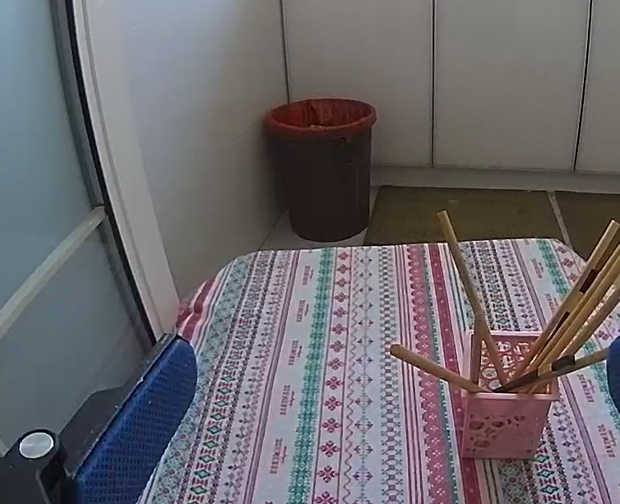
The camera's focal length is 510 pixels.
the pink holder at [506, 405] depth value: 370 mm
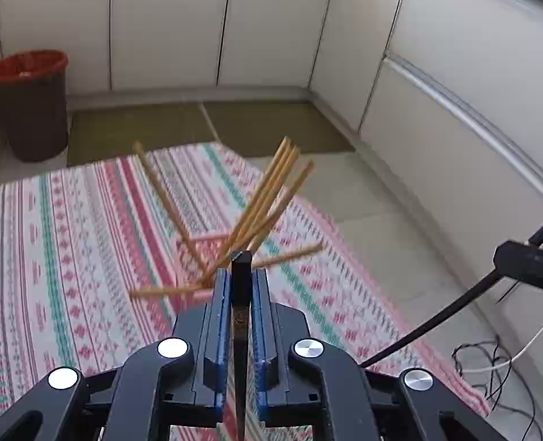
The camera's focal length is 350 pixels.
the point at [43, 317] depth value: 358 mm
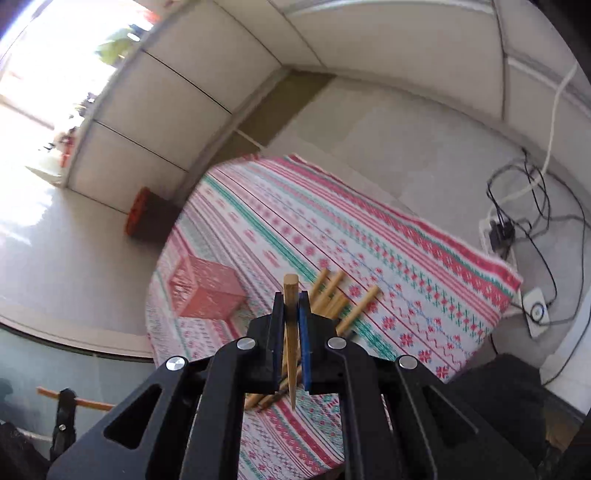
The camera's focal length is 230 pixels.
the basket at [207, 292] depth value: 300 mm
